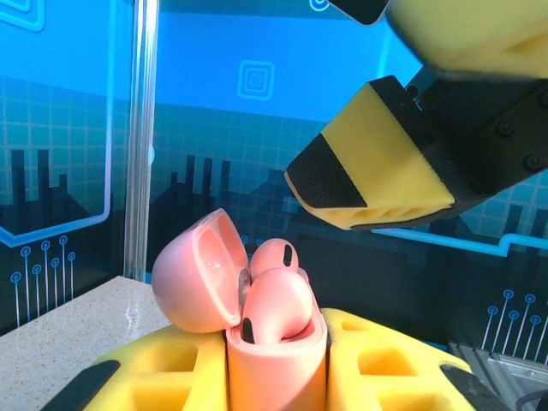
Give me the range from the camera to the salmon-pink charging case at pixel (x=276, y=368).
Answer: 6 centimetres
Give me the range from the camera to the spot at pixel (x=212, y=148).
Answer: 74 centimetres
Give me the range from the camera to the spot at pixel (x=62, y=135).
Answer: 59 centimetres
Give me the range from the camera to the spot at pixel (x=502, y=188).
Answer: 13 centimetres
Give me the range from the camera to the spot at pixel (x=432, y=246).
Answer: 65 centimetres
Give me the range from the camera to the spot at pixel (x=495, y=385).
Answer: 56 centimetres
